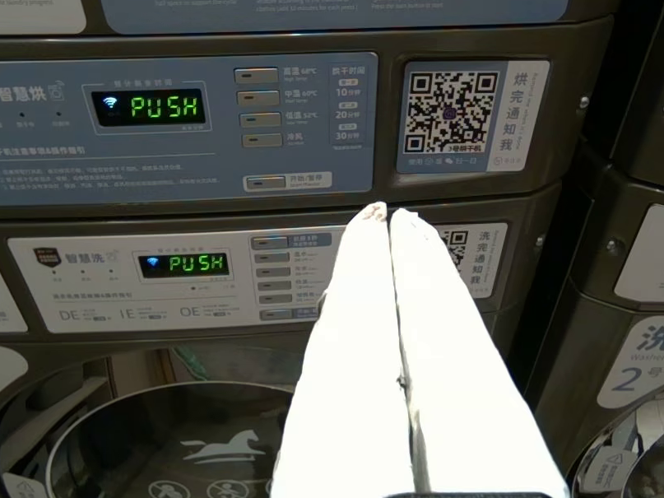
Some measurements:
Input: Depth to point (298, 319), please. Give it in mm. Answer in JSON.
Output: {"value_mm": 491}
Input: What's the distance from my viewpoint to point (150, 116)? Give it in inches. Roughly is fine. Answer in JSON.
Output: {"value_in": 14}
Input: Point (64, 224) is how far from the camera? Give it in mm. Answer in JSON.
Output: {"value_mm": 412}
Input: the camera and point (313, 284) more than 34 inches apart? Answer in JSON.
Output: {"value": false}
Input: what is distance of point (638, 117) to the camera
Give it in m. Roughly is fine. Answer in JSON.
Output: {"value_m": 0.43}
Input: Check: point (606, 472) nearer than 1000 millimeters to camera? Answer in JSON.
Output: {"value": true}
